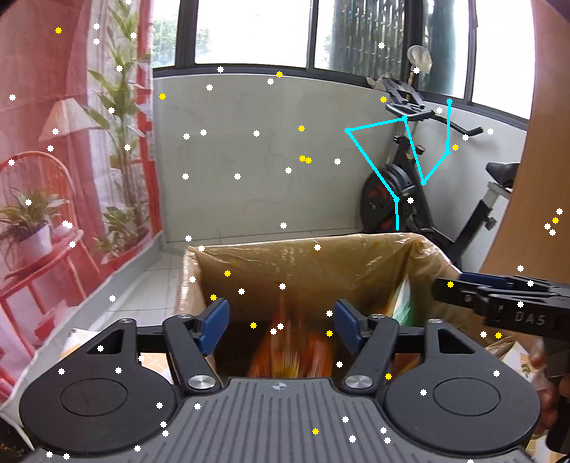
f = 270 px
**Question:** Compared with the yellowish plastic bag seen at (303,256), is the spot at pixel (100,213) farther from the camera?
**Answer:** yes

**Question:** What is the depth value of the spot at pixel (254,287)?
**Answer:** approx. 28.4 cm

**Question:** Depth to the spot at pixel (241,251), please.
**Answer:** approx. 27.4 cm

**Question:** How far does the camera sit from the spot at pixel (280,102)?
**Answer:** approx. 133.7 cm

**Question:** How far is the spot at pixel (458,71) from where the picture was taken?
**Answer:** approx. 110.8 cm

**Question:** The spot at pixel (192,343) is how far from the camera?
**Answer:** approx. 7.9 cm

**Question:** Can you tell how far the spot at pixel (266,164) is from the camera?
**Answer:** approx. 151.1 cm

